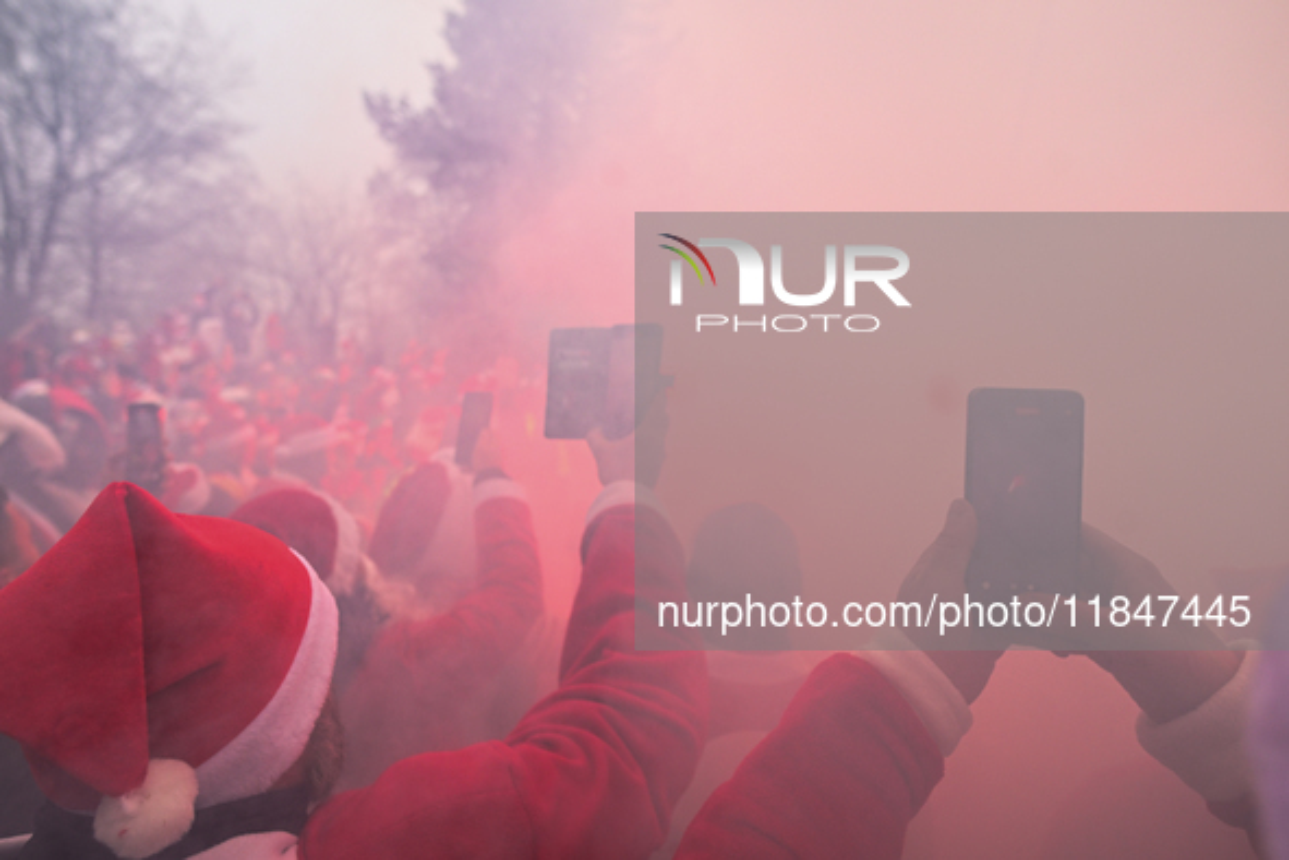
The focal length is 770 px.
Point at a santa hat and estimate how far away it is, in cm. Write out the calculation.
Pixel: (310, 531)
Opposite edges: (256, 496), (360, 566)
Apparent span = √((360 − 256)² + (566 − 496)²) = 125 px
Real span ≈ 19.3 cm
Depth = focal length × real span / apparent span = 770 × 19.3 / 125 = 118.9 cm
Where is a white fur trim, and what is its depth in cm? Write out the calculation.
Pixel: (280, 712)
Opposite edges: (225, 802), (334, 599)
Apparent span = √((334 − 225)² + (802 − 599)²) = 230 px
Real span ≈ 26.2 cm
Depth = focal length × real span / apparent span = 770 × 26.2 / 230 = 87.7 cm
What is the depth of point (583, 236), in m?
1.21
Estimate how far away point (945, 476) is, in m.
1.13
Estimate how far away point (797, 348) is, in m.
1.15
